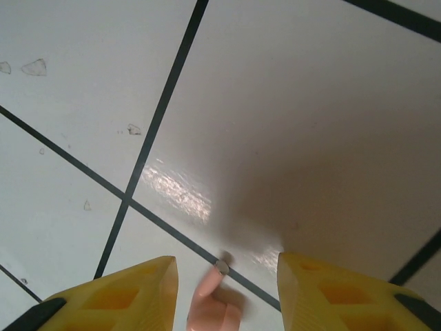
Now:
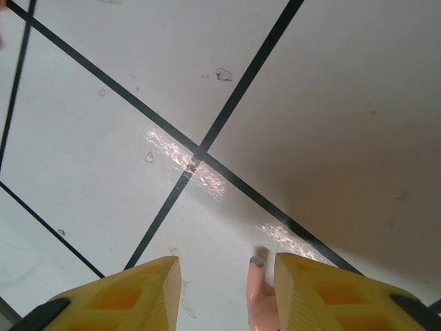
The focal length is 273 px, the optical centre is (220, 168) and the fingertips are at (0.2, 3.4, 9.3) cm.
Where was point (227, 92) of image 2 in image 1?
[139, 144]
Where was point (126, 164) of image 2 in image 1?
[69, 213]
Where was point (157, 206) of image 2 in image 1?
[101, 245]
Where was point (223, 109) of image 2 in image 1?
[138, 159]
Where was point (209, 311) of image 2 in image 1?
out of view
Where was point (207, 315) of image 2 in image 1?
out of view
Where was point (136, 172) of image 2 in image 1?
[78, 220]
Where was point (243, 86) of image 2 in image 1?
[150, 138]
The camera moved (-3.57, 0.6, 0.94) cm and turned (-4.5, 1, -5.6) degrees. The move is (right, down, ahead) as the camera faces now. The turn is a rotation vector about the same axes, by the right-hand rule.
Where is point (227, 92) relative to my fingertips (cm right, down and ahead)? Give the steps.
Same point in image 1: (139, 144)
Lens distortion: small
Corrected for the turn = (139, 144) rotated by (4.5, -1, 5.6) degrees = (137, 114)
Shift in x = 137 - 227 = -90 px
Pixels from centre = 137 - 220 = -83 px
Depth = (focal length * move right - pixels from centre * move ahead) / shift = (273 * (-3.57) - (-83) * 0.94) / (-90) = (-974.61 - (-78.02)) / (-90) = -896.59 / (-90) = 10.0 cm
Right of the camera = (x - centre x) * depth / focal length = (227 - 220) * 10.0 / 273 = 0.3 cm
Down from the camera = (y - centre y) * depth / focal length = (92 - 168) * 10.0 / 273 = -2.8 cm
Offset = (right, down, depth) - fingertips = (0.3, -2.8, 10.0) - (0.2, 3.4, 9.3) = (0.1, -6.2, 0.7) cm
If I closed now, would that point be between the fingertips? no
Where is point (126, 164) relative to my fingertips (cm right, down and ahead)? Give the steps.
Same point in image 1: (69, 213)
Lens distortion: small
Corrected for the turn = (69, 213) rotated by (4.5, -1, 5.6) degrees = (61, 176)
Shift in x = 61 - 126 = -65 px
Pixels from centre = 61 - 220 = -159 px
Depth = (focal length * move right - pixels from centre * move ahead) / shift = (273 * (-3.57) - (-159) * 0.94) / (-65) = (-974.61 - (-149.46)) / (-65) = -825.15 / (-65) = 12.7 cm
Right of the camera = (x - centre x) * depth / focal length = (126 - 220) * 12.7 / 273 = -4.4 cm
Down from the camera = (y - centre y) * depth / focal length = (164 - 168) * 12.7 / 273 = -0.2 cm
Offset = (right, down, depth) - fingertips = (-4.4, -0.2, 12.7) - (0.2, 3.4, 9.3) = (-4.6, -3.6, 3.4) cm
If I closed now, would that point be between the fingertips? no
